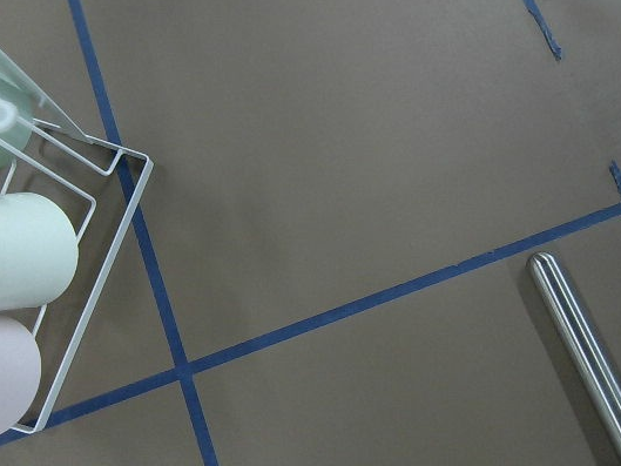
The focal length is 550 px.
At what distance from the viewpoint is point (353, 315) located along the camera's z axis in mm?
441

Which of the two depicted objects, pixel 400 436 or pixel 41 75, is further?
pixel 41 75

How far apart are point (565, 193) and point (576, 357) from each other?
0.14 meters

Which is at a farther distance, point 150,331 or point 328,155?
point 328,155

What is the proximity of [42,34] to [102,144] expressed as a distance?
0.12 m

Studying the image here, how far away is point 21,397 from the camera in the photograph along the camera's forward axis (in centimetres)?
33.3

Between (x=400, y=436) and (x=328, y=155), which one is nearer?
(x=400, y=436)

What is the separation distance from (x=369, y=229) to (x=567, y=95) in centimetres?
22.3

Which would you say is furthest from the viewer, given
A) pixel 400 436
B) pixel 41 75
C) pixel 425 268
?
pixel 41 75

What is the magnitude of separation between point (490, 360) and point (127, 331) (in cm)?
28.9

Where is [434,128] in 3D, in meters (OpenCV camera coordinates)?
(0.110, -0.092, 0.477)

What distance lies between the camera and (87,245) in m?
0.45

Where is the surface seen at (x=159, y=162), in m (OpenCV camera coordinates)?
(-0.128, -0.060, 0.469)

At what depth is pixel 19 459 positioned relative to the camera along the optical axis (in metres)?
0.42

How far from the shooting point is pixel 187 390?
16.86 inches

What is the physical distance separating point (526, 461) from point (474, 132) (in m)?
0.27

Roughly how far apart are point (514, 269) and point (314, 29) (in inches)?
10.94

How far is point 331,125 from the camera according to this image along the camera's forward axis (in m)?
0.48

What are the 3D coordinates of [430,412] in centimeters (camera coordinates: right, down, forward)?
(9.3, 14.0, 42.4)

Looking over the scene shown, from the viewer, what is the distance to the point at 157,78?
0.49 metres

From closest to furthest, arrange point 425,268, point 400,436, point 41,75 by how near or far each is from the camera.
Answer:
1. point 400,436
2. point 425,268
3. point 41,75

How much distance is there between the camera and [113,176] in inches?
18.29

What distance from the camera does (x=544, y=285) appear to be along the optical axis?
43.7 cm
